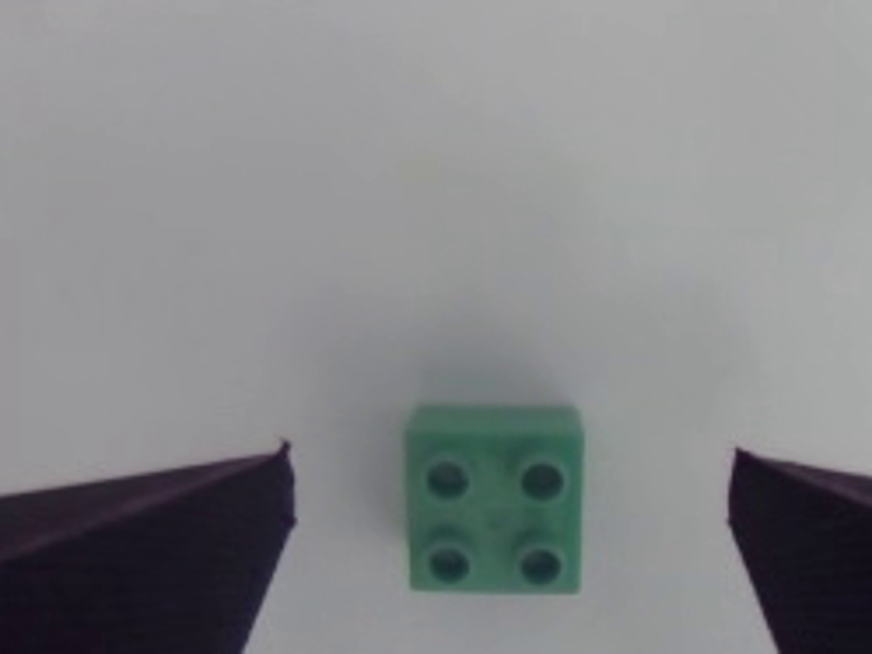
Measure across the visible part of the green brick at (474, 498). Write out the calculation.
True size ≈ 3.1 cm
Edges: (404, 498), (579, 498)
Size in the image = 579 − 404 = 175 px
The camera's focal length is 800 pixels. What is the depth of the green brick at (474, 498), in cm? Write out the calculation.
Depth = focal length × true size ÷ size in the image = 800 × 3.1 ÷ 175 = 14.2 cm
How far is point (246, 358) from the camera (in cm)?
15.2
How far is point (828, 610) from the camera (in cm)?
7.8
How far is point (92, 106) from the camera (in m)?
0.15
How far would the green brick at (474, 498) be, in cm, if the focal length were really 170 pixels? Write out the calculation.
Depth = focal length × true size ÷ size in the image = 170 × 3.1 ÷ 175 = 3.0 cm
